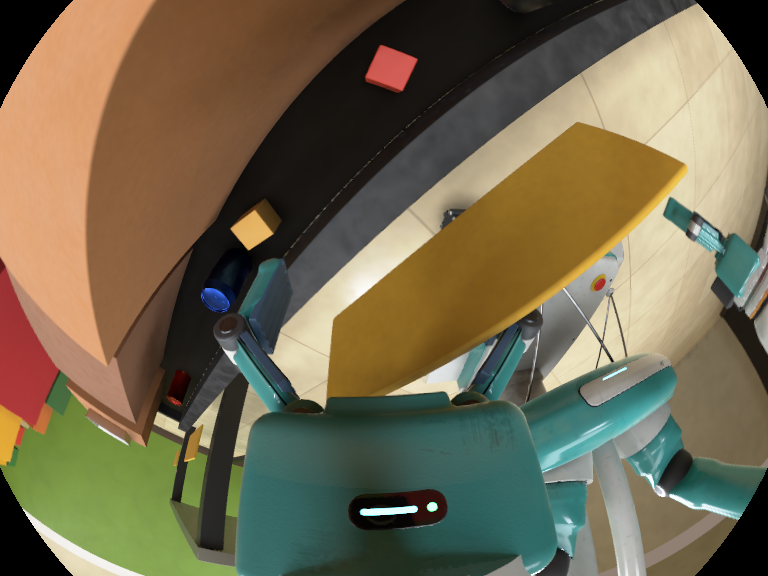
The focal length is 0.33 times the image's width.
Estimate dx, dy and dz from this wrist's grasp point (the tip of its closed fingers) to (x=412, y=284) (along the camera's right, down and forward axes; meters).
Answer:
(0.019, 0.006, 0.003)

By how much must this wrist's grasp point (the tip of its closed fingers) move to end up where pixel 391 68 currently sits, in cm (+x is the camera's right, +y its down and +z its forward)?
(1.3, -25.6, 9.2)

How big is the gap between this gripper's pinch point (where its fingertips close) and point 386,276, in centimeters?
2.9

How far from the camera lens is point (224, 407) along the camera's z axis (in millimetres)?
738

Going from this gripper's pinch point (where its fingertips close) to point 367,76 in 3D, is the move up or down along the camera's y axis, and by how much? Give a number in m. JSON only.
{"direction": "up", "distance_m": 0.246}

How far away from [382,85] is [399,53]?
0.052 metres

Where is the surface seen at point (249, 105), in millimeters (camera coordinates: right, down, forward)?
(-123, -167, 169)

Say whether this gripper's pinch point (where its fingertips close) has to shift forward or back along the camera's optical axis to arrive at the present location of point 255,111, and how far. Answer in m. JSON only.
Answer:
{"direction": "forward", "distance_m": 0.058}

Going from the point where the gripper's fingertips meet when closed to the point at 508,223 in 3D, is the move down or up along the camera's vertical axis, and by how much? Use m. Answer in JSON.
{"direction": "up", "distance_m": 0.022}

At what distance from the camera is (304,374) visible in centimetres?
93.9

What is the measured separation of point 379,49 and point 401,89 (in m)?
0.061

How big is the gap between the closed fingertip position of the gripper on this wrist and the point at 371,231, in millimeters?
198

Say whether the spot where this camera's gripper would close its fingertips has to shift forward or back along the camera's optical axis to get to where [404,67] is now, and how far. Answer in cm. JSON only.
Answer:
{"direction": "forward", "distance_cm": 9.1}

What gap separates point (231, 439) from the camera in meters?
0.680

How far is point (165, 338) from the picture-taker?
570 mm

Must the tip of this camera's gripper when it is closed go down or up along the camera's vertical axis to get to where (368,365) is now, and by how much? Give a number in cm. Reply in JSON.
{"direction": "down", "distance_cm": 4.9}

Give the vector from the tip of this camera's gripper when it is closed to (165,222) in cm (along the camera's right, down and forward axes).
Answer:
(-19.8, -5.2, 3.3)

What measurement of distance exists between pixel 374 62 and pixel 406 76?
0.043m

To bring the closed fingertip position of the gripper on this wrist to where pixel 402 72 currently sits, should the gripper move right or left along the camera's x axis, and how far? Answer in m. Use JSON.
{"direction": "right", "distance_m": 0.026}

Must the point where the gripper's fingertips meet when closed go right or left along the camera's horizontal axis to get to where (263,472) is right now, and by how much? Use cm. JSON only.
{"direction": "left", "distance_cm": 2.2}
